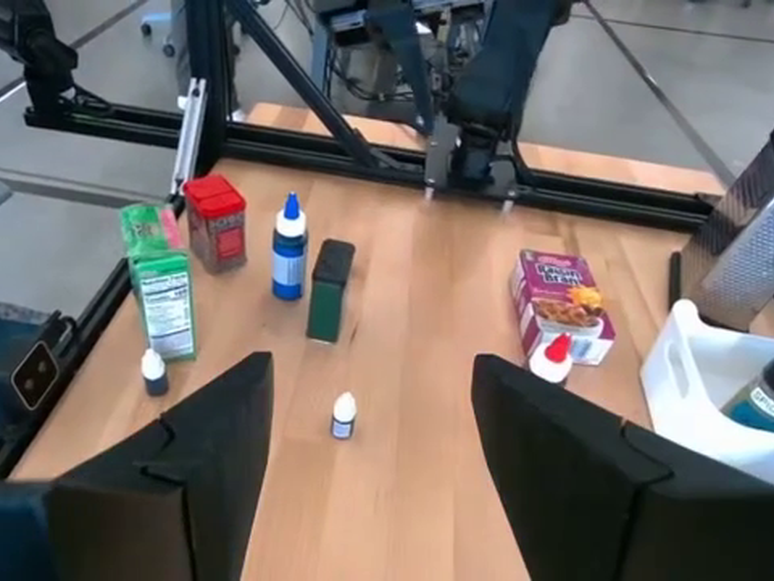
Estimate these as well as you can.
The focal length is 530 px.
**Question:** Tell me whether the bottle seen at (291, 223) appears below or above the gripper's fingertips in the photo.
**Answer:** above

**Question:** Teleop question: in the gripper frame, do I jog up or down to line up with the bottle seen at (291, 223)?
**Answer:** down

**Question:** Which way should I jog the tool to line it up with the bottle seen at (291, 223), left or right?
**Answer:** left

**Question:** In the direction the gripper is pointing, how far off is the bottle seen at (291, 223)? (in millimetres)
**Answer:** 381

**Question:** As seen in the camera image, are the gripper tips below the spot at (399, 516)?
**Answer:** no

